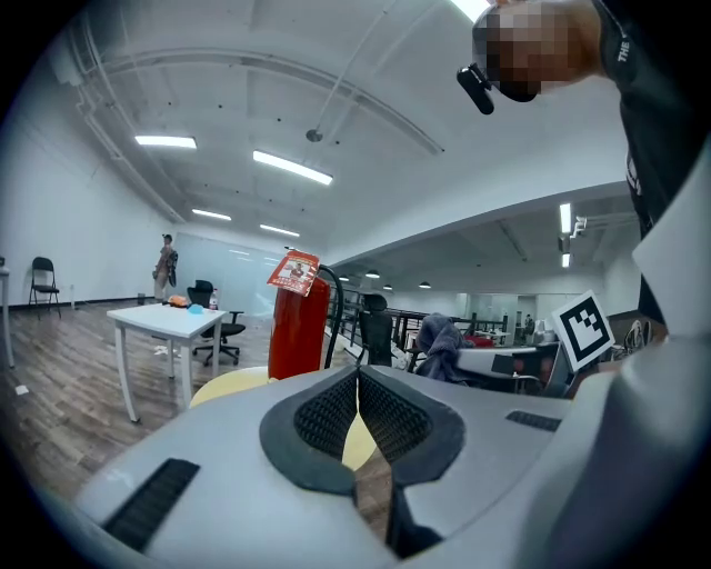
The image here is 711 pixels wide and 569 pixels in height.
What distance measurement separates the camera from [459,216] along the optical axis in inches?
69.36

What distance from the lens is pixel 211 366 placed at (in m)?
1.590

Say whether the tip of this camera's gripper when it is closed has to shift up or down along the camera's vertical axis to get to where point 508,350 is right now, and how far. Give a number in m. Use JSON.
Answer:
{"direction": "down", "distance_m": 0.022}

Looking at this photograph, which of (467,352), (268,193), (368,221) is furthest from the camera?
(268,193)

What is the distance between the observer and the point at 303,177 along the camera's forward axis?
134.45 inches

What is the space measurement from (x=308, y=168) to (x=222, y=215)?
371.5 centimetres

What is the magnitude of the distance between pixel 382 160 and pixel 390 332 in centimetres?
302.4

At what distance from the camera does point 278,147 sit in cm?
254.0

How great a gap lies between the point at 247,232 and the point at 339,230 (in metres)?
3.360

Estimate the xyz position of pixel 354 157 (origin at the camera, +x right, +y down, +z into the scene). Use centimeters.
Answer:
(-2.9, -240.6, 273.2)

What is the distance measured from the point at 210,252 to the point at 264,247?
1911mm

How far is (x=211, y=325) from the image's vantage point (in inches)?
42.65

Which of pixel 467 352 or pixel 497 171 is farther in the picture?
pixel 497 171

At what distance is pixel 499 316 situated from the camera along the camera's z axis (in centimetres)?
554.8

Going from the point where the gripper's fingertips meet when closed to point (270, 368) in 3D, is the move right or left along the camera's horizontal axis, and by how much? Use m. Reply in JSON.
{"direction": "left", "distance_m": 0.223}

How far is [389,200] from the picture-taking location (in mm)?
3038

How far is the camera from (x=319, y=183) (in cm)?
363.3

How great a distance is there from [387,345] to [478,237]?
14.438 ft

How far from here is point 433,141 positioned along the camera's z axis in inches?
72.88

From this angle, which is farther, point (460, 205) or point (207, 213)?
point (207, 213)

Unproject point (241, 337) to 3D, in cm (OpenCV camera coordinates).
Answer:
(-235.2, 108.7, 297.1)

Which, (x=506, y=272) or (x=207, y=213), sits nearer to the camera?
(x=207, y=213)

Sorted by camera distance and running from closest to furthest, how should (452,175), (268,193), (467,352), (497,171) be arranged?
(467,352) < (497,171) < (452,175) < (268,193)

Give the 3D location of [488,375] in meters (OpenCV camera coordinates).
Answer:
(0.148, 0.103, 0.147)

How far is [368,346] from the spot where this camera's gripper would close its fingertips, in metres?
1.479

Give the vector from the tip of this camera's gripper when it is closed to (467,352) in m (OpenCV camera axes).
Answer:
(0.128, 0.031, 0.067)

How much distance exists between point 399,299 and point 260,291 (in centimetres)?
548.3
